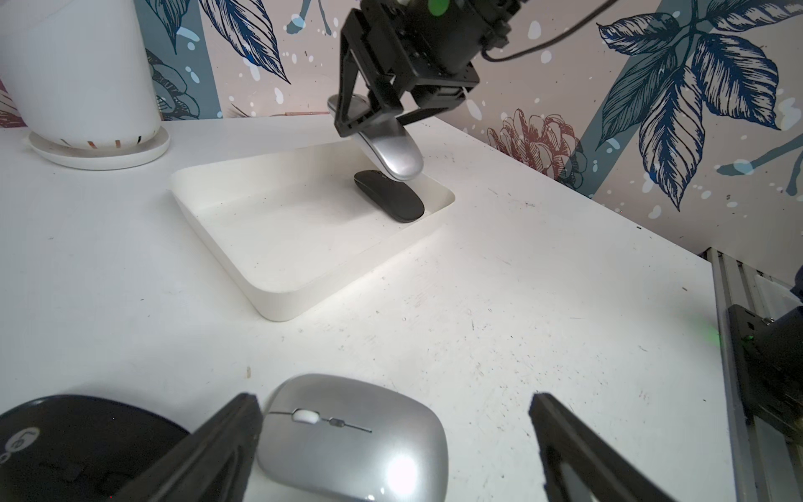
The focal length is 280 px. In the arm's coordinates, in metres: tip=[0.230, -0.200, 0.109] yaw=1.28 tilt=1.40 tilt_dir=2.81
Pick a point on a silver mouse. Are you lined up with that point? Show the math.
Silver mouse: at (352, 438)
Where the gripper would land, going straight down: (363, 485)
Gap right in the picture: about -0.008 m
Gap up in the picture: about 0.020 m
Picture right, in the arm's axes = (cos(yaw), sin(yaw)) = (cos(1.28), sin(1.28)) = (0.287, 0.958)
Picture up, in the arm's axes = (-sin(yaw), cos(yaw)) = (-0.958, 0.287)
Move = gap right * picture right + gap up * picture up = -0.008 * (0.287, 0.958) + 0.020 * (-0.958, 0.287) = (-0.021, -0.002) m
Goal = tip + move = (0.230, -0.200) + (-0.021, -0.002) = (0.209, -0.202) m
Length of the move = sqrt((-0.021)^2 + (-0.002)^2) = 0.021 m
Lined up (within 0.02 m)? 0.021 >= 0.02, so no
